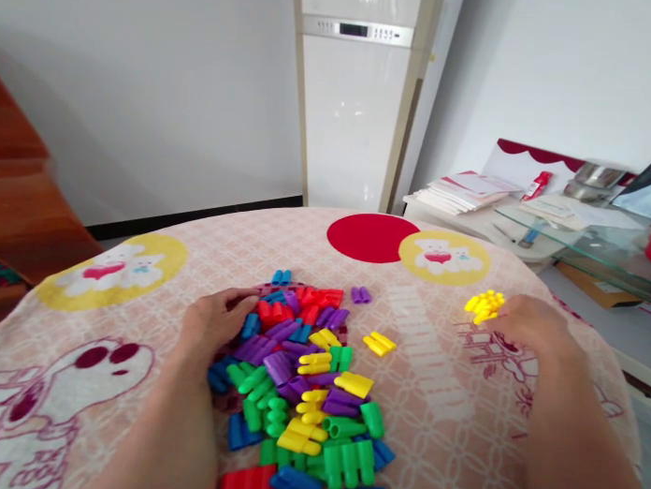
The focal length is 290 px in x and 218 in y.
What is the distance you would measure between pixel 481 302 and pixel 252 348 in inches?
13.44

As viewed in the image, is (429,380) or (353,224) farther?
(353,224)

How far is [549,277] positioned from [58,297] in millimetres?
1327

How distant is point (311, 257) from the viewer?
0.581 m

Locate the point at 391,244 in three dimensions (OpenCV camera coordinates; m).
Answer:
(0.145, -0.002, 0.623)

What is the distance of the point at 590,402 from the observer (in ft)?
0.683

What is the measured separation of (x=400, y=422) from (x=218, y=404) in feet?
0.665

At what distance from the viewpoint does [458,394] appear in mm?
318

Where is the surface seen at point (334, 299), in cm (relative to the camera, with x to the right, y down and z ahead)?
(1.6, 11.0, 44.7)

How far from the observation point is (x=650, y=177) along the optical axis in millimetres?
747

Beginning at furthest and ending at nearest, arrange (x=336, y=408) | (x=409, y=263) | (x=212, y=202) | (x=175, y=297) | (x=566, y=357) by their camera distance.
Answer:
1. (x=212, y=202)
2. (x=409, y=263)
3. (x=175, y=297)
4. (x=336, y=408)
5. (x=566, y=357)

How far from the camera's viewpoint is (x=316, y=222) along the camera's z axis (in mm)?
703

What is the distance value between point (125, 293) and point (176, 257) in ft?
0.352

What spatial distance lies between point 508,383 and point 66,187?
152.5cm

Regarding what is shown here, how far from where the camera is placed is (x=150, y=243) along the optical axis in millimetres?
620

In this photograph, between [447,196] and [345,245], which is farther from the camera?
[447,196]

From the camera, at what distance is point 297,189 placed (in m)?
1.561

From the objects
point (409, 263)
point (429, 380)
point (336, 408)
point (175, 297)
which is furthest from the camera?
point (409, 263)

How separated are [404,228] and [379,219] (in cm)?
7.2

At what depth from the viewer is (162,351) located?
0.400 m

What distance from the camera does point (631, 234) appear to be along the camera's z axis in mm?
664

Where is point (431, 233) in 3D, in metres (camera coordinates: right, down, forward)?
(0.249, -0.035, 0.662)

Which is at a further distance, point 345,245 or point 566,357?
point 345,245
